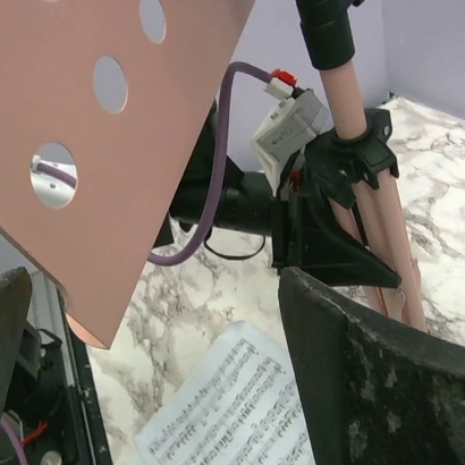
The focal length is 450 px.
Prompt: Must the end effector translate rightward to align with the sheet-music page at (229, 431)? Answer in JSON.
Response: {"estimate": true}

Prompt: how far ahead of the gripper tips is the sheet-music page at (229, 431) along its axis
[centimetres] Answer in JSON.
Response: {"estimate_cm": 5.9}

